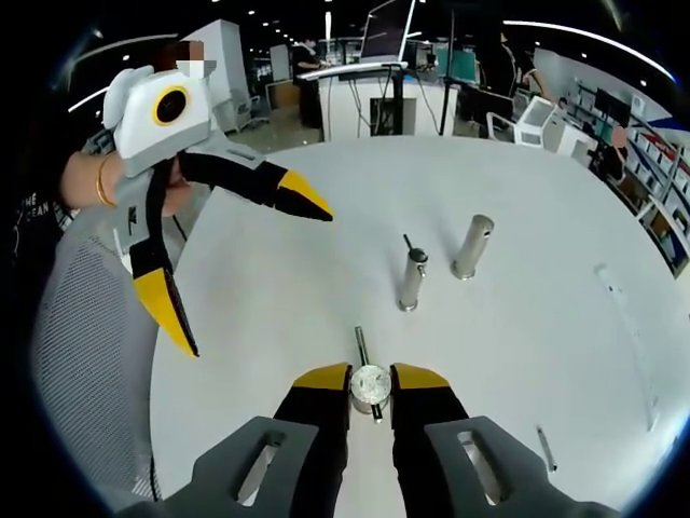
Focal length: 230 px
(1) What is the depth value of the spot at pixel [251, 106]?
Solution: Roughly 9.7ft.
(2) Depth reading at the spot at pixel [527, 245]?
Solution: Depth: 0.8ft.
(3) is the camera less than 8.7ft away from the spot at pixel [348, 111]
Reply YES or NO.
Solution: YES.
(4) what depth is the spot at pixel [174, 167] at
Solution: Roughly 0.4ft.
